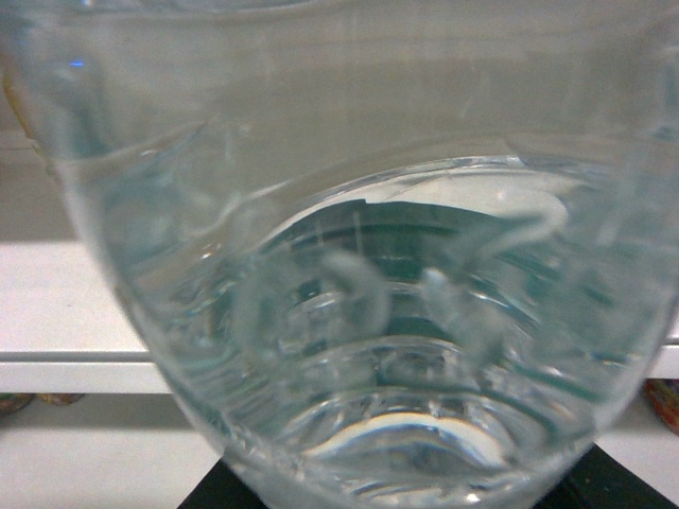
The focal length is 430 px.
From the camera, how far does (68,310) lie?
338 mm

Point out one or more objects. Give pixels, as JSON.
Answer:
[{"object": "clear ribbed water bottle", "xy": [361, 319]}]

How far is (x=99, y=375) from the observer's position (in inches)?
12.06

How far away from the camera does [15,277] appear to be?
37.6 centimetres

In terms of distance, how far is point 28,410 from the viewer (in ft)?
1.993

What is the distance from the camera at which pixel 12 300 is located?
35.1cm

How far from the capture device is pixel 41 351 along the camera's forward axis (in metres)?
0.308

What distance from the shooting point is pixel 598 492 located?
6.0 centimetres
